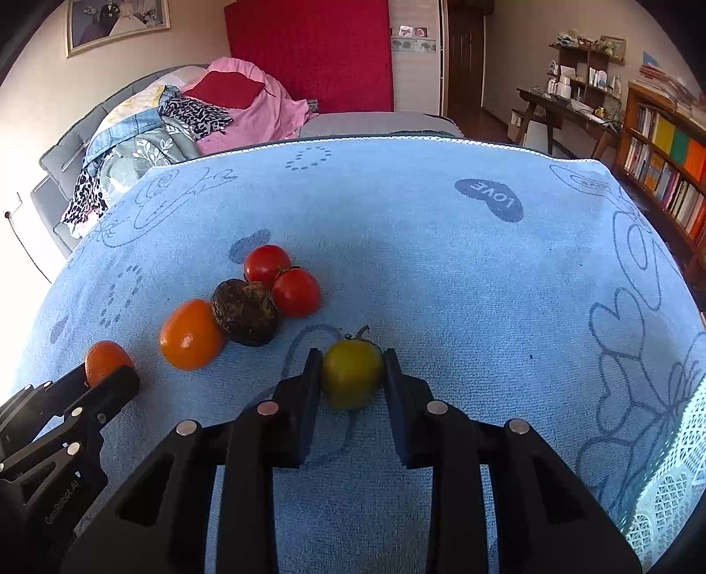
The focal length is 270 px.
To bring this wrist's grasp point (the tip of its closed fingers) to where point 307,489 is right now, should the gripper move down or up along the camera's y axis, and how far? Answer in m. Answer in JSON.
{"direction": "down", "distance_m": 0.051}

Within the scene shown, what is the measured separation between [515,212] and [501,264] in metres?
0.075

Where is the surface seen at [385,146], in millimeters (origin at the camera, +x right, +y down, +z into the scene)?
(45, -180, 307)

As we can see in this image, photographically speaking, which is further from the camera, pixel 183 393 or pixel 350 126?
pixel 350 126

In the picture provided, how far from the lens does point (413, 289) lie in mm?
158

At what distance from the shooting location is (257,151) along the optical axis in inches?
13.12

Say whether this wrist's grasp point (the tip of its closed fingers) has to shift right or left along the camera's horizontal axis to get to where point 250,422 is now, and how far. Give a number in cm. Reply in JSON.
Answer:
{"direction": "left", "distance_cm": 3.0}

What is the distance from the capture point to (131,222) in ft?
0.796

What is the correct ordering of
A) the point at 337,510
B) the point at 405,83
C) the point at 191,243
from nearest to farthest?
1. the point at 337,510
2. the point at 191,243
3. the point at 405,83

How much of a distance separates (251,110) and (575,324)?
157.0cm

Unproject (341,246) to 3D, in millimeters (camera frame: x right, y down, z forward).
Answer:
(-6, -30, 187)

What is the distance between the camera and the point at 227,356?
0.456 feet

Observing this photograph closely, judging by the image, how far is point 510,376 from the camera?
11.8cm

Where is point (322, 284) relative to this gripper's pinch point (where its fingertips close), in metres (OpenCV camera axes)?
(-0.018, -0.040, 0.037)

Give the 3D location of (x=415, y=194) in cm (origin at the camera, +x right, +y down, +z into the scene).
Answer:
(5.8, -8.4, 22.4)

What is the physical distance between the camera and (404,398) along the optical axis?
0.263 ft

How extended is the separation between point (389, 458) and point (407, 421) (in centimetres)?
4.8

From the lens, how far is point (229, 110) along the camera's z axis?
1.047m

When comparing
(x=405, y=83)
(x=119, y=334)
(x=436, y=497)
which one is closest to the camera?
(x=436, y=497)

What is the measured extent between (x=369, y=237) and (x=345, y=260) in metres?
0.027

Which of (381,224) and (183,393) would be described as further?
(381,224)

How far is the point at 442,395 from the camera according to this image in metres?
0.118

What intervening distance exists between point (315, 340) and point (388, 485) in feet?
0.273

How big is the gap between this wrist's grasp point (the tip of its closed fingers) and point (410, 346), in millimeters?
32

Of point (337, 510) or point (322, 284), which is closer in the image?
point (337, 510)

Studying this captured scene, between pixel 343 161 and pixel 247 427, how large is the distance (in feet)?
0.934

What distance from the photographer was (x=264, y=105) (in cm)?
128.9
